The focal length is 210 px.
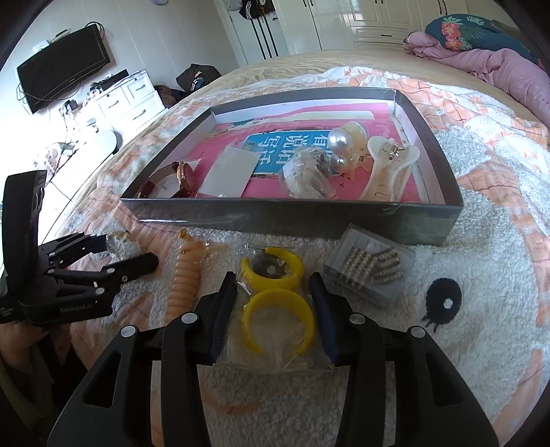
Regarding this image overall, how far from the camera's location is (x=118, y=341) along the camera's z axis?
0.054 metres

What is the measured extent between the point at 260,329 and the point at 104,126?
154.5 centimetres

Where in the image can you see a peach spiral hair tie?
(187, 274)

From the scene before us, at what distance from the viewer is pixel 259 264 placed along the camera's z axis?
120mm

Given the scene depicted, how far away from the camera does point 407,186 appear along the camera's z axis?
145 mm

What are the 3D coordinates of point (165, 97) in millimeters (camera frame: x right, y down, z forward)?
(-868, -1040, 1307)

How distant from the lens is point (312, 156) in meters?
0.150

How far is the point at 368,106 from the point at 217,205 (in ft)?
0.813

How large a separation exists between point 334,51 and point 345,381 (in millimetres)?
1612

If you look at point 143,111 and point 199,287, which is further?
point 143,111

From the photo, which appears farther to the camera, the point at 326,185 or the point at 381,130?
the point at 381,130

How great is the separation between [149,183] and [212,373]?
20.7 centimetres

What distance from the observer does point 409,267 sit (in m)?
0.092

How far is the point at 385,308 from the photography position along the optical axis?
9.7 centimetres

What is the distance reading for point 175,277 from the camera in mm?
130

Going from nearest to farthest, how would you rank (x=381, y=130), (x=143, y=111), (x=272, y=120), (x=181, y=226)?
(x=181, y=226) < (x=381, y=130) < (x=272, y=120) < (x=143, y=111)

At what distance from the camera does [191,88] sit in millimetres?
1735

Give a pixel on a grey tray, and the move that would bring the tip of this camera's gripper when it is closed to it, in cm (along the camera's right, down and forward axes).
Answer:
[275,220], offset (0.0, -4.0, 0.7)

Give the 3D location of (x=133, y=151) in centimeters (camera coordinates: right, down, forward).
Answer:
(-35.0, -18.7, 42.0)
